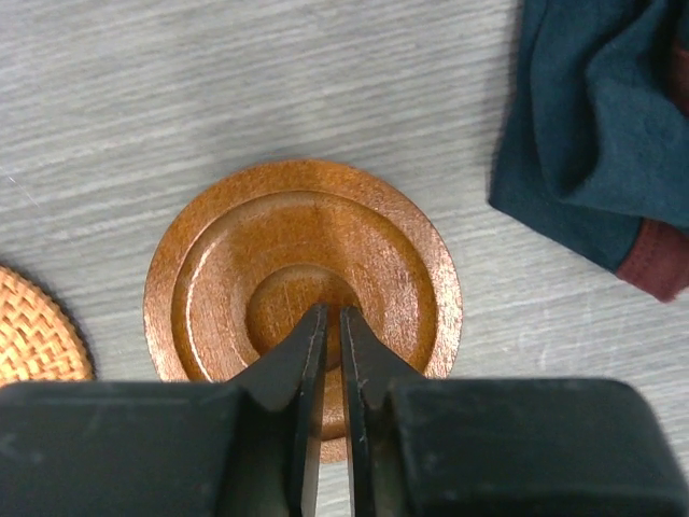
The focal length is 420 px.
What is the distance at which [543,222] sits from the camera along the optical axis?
0.145m

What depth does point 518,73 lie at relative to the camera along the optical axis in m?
0.139

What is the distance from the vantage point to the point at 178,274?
14.1 cm

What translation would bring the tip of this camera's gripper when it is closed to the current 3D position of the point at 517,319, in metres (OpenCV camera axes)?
(0.069, 0.003, 0.009)

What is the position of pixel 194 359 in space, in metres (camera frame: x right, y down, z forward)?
(-0.051, 0.034, 0.150)

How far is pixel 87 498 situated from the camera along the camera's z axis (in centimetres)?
2.9

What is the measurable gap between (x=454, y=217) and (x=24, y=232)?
0.154 metres

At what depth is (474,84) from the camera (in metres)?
0.143

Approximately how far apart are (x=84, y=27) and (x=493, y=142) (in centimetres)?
14.2

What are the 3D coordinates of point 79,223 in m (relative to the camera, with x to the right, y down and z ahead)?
(-0.092, -0.014, 0.149)

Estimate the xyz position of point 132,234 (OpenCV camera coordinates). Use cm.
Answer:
(-7.3, -1.0, 15.0)

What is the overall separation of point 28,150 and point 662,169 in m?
0.196

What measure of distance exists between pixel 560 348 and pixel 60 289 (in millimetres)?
188

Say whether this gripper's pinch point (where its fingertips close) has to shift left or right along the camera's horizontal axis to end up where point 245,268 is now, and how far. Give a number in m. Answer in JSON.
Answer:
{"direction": "left", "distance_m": 0.030}

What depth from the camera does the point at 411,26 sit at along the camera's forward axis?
0.457ft

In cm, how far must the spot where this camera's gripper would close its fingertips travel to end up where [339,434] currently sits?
4.8

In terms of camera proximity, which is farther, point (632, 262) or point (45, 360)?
point (45, 360)

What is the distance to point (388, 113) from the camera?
14.4 centimetres

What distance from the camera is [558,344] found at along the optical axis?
0.526 ft

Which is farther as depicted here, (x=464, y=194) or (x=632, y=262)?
(x=464, y=194)

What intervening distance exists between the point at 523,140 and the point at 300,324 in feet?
0.298

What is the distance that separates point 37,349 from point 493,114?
0.182m

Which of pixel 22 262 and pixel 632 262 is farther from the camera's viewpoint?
pixel 22 262

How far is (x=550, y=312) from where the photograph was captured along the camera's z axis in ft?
0.518

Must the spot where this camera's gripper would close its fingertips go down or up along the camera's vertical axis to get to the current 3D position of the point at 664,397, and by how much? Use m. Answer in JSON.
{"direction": "down", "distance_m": 0.035}
